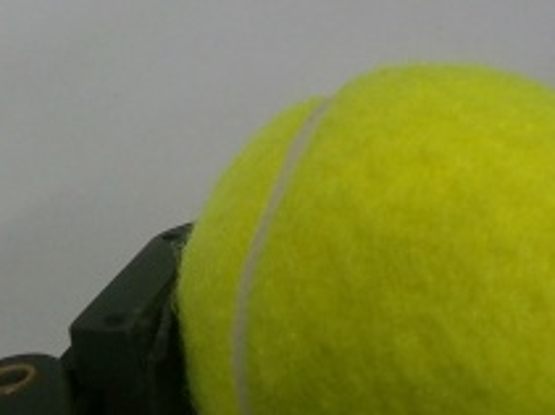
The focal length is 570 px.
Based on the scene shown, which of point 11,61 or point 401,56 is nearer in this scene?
point 11,61

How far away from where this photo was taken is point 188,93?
181 mm

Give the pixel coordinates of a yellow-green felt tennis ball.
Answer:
(443, 316)

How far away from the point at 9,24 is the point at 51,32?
0.038ft

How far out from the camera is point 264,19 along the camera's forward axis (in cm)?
19.9

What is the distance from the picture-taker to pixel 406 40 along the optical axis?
0.203 m

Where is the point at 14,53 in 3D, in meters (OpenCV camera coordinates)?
(-0.075, -0.044, 0.181)

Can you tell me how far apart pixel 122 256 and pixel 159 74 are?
6.0 cm

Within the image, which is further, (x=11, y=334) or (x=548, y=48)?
(x=548, y=48)

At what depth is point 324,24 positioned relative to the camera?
20.1cm

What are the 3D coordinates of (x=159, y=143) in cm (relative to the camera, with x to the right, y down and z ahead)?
(-3.3, -1.8, 17.2)

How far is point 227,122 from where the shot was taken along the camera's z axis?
0.179 metres

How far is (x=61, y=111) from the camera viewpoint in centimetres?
17.3

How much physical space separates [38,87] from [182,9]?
5.2 centimetres

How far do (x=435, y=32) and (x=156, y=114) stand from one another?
104mm

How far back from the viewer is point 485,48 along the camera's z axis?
20.7cm

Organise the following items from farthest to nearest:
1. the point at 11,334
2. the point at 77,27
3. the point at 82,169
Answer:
the point at 77,27, the point at 82,169, the point at 11,334

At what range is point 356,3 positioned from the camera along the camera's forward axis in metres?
0.208
